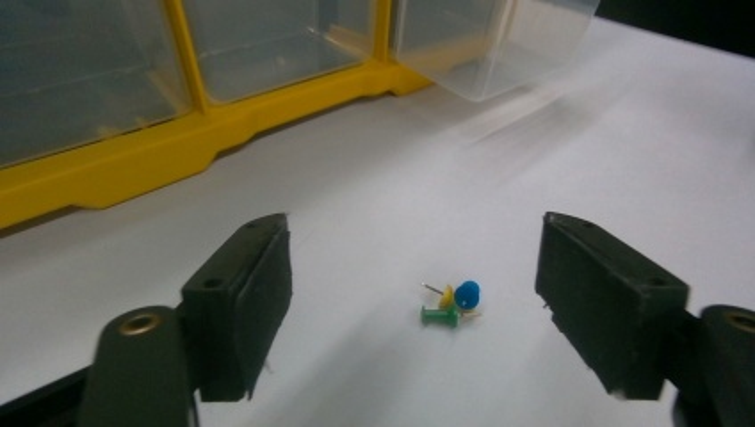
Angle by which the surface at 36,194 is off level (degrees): 84°
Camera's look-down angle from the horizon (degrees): 44°
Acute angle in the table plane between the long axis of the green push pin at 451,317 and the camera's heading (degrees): 84°
